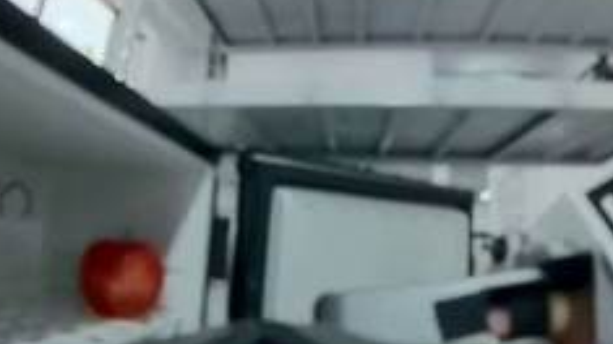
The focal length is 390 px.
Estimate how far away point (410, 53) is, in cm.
126.4
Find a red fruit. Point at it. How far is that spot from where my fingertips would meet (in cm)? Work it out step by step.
Where the fingertips would meet: pixel (280, 310), depth ≈ 11.0 cm
Red fruit: pixel (121, 277), depth ≈ 30.6 cm
Ahead = object depth - fingertip depth = 30.6 - 11.0 = 19.6 cm
Right of the fingertips ≈ -11.8 cm
Down from the fingertips ≈ 7.0 cm
Distance = sqrt(ahead^2 + right^2 + down^2) = sqrt(19.6^2 + (-11.8)^2 + 7.0^2) = 23.9 cm
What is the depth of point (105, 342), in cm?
24.4
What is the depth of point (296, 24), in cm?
127.7
